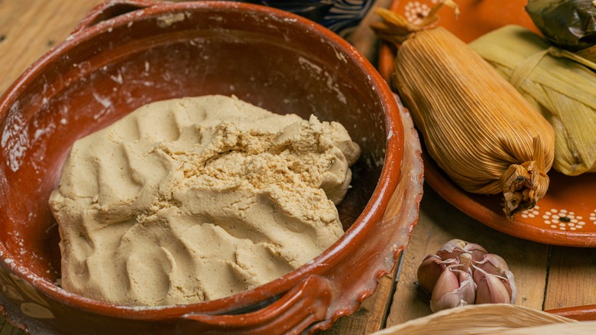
width check, the dried corn husk located at (471, 115) vs 1 inch: is it wider
(yes/no)
yes
To grasp the garlic clove located at (446, 292), what opening width is needed, in inches?
about 0.7 inches
How far away from the viewer does the dried corn husk located at (471, 115) sit, in inches?
about 22.4 inches
What would the dried corn husk located at (471, 115) measure tip to tip, in inches?
about 5.9 inches
Can you tell how far the garlic clove located at (446, 292) is from the camera, in inches?
about 20.4 inches
